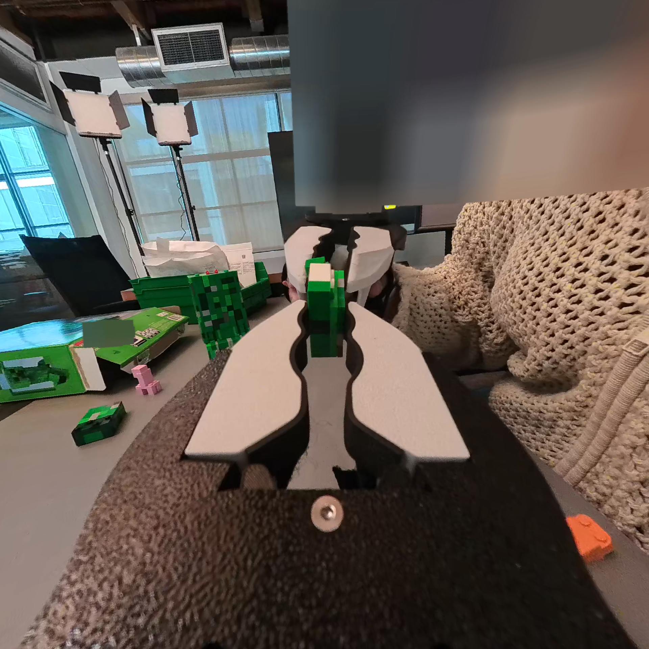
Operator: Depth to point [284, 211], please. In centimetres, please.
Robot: 277.2
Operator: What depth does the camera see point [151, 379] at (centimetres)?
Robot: 37.4
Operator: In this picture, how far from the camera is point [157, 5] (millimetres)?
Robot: 2813
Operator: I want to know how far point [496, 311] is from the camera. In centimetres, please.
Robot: 27.8
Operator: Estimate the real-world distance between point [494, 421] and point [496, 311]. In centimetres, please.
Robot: 24.8
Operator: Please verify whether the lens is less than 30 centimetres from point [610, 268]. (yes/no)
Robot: yes
